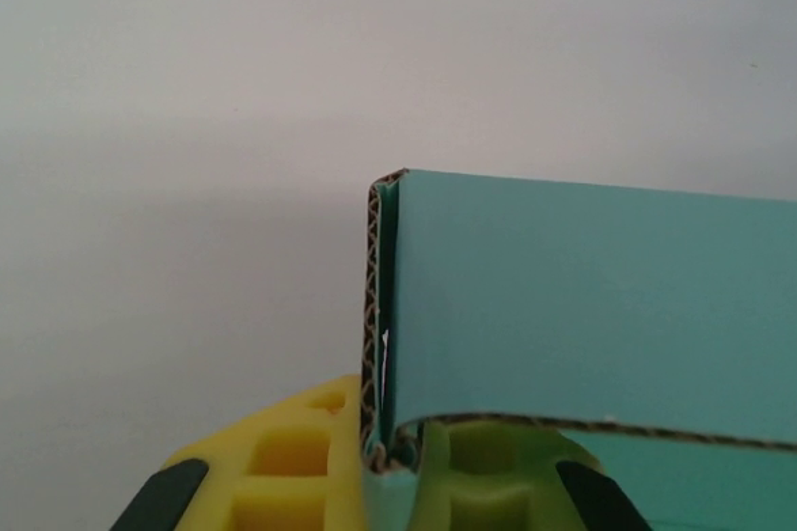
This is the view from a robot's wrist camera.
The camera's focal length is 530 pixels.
sideways + vertical offset from gripper axis to the teal-green thin-card paper box at pixel column 634, row 321
I need it in meters. No need to be exact. Digits only. Positive means left and up.
-0.03, 0.03
